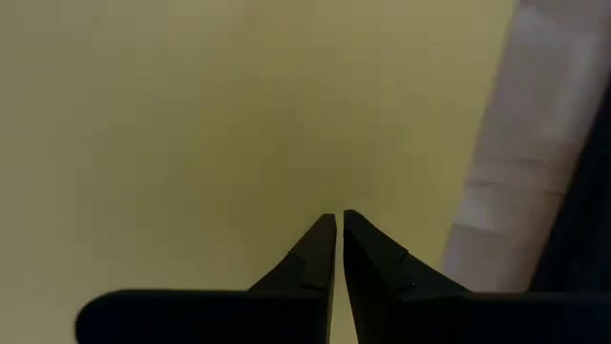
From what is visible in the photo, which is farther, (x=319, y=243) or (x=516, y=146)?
(x=516, y=146)

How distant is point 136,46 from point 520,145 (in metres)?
0.14

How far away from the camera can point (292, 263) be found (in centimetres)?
6.8

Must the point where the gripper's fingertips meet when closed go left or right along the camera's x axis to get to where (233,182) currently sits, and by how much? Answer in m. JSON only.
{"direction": "left", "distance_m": 0.034}

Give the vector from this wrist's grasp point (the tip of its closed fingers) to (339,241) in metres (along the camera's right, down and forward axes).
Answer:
(0.001, 0.005, 0.001)

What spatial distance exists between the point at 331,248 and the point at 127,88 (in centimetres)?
7.5

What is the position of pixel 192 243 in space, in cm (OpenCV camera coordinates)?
(-3.8, 2.3, 10.2)

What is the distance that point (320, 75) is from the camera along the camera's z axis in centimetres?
10.1

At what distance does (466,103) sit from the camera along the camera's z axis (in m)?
0.11

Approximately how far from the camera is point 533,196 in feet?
0.40

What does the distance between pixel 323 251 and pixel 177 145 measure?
2.20 inches

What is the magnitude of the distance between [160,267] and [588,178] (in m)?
0.16

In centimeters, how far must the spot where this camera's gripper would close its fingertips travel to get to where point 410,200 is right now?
3.0

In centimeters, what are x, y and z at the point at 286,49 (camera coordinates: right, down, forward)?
(-0.6, -3.9, 9.8)

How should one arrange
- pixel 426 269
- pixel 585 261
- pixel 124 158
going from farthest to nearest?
pixel 585 261 > pixel 124 158 > pixel 426 269

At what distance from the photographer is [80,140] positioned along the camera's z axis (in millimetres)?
91

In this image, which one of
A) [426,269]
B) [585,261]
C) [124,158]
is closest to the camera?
[426,269]

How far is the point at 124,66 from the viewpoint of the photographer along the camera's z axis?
3.62 inches

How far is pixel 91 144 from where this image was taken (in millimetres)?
91

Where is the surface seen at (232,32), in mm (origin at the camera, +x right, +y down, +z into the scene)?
(-23, -43, 95)

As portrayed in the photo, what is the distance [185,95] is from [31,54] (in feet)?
0.14

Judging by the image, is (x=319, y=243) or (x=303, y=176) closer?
(x=319, y=243)

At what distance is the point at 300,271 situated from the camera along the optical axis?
0.06 metres

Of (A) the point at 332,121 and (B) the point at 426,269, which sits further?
(A) the point at 332,121

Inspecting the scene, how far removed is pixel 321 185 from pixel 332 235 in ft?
0.08

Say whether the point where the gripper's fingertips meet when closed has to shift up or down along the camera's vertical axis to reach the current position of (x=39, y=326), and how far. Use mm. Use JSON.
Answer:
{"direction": "down", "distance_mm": 31}

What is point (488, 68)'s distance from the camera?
11.0 centimetres
